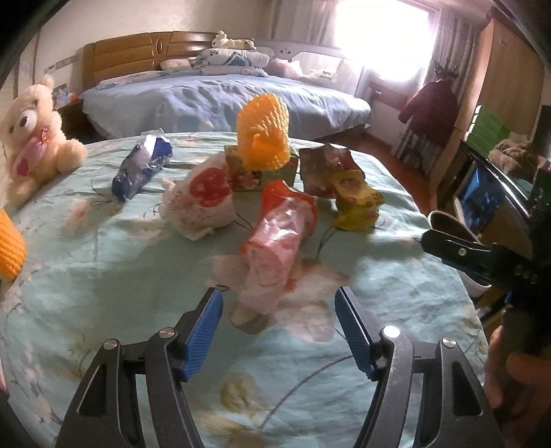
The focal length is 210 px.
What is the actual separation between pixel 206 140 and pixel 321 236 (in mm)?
264

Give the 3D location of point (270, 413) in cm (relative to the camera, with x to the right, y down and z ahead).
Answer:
(-0.5, 10.7, 9.7)

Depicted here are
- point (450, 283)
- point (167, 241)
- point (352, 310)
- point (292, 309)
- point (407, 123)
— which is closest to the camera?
point (352, 310)

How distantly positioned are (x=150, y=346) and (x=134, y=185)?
0.20m

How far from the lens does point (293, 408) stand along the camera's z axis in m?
0.10

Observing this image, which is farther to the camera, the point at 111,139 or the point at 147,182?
the point at 111,139

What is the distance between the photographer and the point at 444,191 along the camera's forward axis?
1111mm

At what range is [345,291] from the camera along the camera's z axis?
10.2cm

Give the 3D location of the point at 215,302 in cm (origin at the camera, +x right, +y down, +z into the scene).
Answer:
(-3.2, 3.3, 10.1)

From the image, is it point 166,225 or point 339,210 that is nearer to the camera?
point 166,225

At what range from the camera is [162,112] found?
0.37 m

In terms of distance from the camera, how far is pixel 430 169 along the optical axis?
187.7 cm

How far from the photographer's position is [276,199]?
0.17m

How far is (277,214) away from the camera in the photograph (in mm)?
160

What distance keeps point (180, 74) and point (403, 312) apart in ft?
6.85

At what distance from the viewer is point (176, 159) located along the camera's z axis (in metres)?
0.27

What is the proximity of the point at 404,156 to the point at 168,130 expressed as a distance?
8.021 ft

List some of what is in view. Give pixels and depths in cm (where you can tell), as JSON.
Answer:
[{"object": "blue foil wrapper", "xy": [141, 169], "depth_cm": 19.9}, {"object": "light green flowered cloth", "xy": [103, 275], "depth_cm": 13.3}, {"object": "red wrapper", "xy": [327, 169], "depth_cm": 21.3}, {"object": "orange foam net", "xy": [265, 138]}, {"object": "yellow wrapper", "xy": [354, 203], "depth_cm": 20.6}, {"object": "teddy bear", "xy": [34, 127]}]
